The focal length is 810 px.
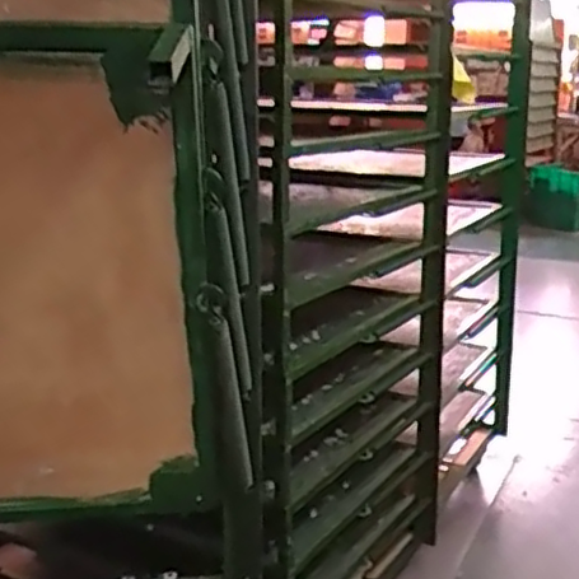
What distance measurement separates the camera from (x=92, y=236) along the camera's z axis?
804mm

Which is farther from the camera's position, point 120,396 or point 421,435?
point 421,435

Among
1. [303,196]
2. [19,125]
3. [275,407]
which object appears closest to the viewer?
[19,125]

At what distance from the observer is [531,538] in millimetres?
2131

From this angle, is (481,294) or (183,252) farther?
(481,294)

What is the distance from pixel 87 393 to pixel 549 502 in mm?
1795

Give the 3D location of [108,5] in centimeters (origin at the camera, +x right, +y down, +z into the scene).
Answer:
(-16.3, -26.0, 76.4)

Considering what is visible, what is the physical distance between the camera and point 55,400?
883 mm

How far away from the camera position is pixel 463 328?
2.148 m

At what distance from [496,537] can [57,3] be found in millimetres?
1808

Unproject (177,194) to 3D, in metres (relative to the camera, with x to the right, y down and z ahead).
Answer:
(-0.105, -0.091, 0.790)

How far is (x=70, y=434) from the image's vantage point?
2.984 ft

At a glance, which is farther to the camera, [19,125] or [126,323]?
[126,323]

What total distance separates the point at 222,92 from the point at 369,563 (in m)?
1.222

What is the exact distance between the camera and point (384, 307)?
1707 mm

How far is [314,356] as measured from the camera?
1.401 m

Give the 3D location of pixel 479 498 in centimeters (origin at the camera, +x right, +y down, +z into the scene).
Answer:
(53.7, 59.2, 226.6)

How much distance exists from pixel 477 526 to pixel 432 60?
1.254 metres

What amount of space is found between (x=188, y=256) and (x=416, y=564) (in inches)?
56.17

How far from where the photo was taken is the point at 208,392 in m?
0.900

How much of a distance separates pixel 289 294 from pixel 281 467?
0.305 meters

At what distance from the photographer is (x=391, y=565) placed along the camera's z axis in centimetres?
183.6

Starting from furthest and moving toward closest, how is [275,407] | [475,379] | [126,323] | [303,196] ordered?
[475,379]
[303,196]
[275,407]
[126,323]
